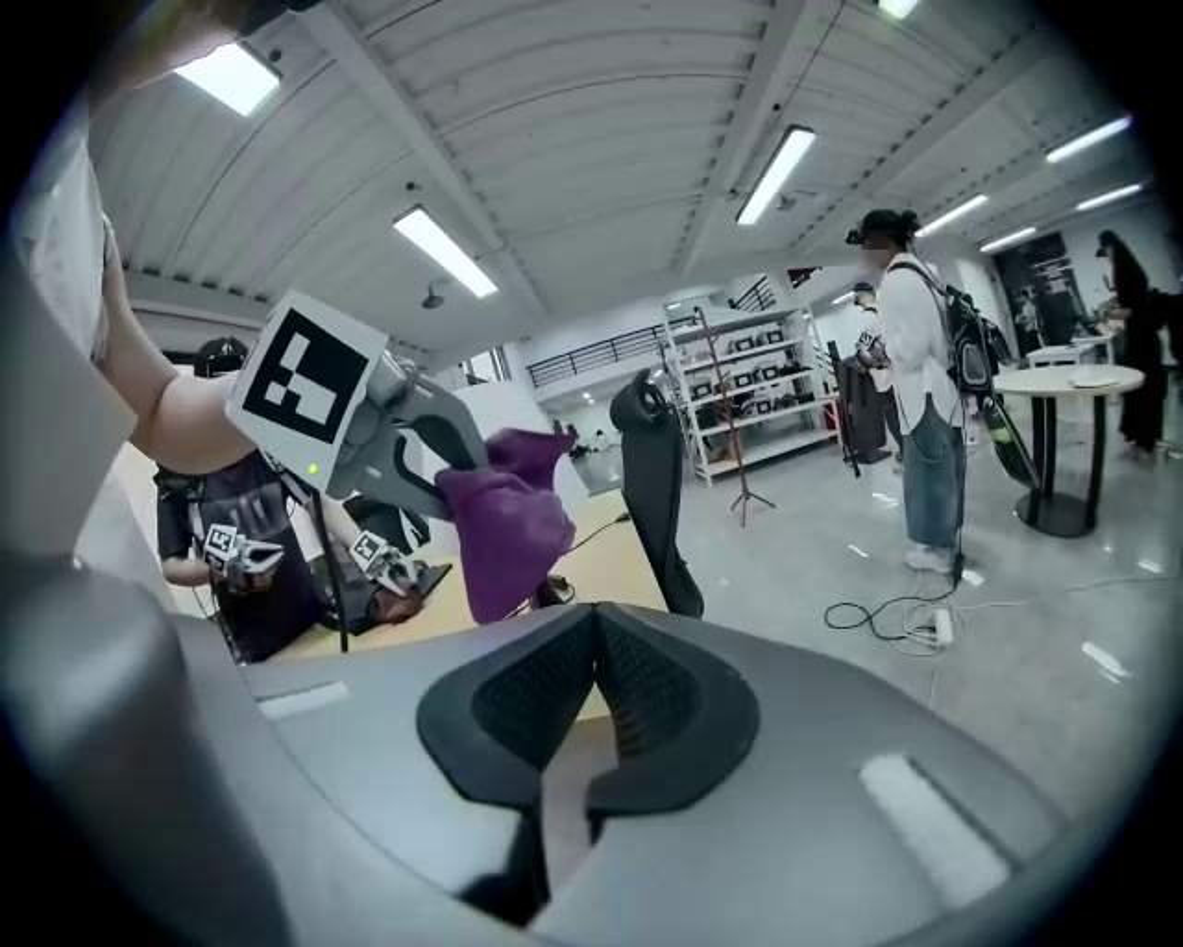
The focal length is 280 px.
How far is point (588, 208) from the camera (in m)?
1.854
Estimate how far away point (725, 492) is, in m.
2.757
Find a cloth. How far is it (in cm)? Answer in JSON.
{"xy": [503, 515], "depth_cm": 19.3}
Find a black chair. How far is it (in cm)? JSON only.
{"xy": [655, 489], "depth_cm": 63.2}
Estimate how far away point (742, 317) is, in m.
2.806
